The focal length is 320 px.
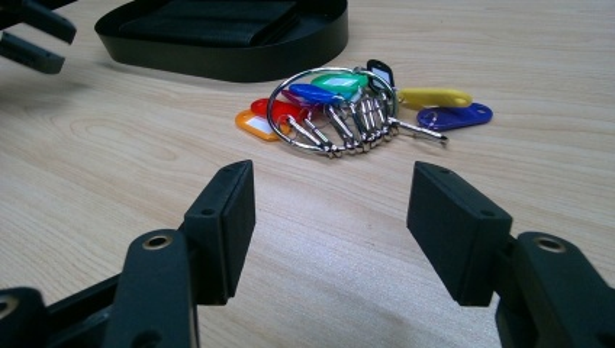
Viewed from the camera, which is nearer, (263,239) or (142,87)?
(263,239)

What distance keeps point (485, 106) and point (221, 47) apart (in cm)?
23.3

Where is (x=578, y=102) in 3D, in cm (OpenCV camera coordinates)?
(17.3, -4.6, 20.0)

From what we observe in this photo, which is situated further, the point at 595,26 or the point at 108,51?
the point at 108,51

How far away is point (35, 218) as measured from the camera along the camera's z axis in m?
0.185

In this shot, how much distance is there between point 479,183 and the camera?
6.44 inches

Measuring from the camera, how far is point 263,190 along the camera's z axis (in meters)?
0.178

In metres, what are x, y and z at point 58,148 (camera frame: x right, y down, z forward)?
(-0.185, -0.019, 0.234)

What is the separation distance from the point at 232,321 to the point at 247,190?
0.067 metres

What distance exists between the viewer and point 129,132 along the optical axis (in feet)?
0.779

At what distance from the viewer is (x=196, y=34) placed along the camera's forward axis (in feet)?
1.022

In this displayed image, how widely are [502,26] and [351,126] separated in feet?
0.654

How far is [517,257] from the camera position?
6.7cm

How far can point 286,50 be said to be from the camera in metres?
0.250

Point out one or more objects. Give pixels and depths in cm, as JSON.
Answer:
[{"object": "tabletop", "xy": [131, 145], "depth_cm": 22.5}]

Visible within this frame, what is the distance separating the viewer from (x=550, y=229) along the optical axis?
14.0cm

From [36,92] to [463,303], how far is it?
15.66 inches

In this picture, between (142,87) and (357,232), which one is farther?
(142,87)
